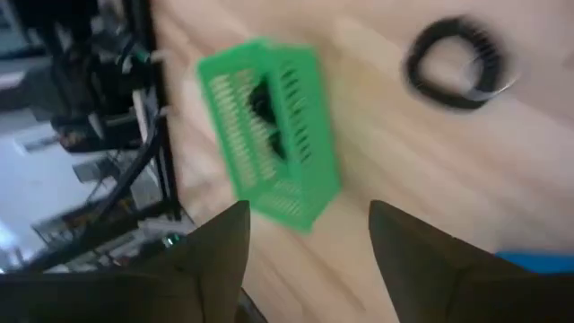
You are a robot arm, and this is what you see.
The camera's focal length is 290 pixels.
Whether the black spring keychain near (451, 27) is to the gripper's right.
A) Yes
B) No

A

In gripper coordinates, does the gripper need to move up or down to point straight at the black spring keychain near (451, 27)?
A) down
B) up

B

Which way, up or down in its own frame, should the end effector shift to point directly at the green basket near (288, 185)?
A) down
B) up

A

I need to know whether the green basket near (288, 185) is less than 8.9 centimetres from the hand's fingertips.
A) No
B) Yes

A

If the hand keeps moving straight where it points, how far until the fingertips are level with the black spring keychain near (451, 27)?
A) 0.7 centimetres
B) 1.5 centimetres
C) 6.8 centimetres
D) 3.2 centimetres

C

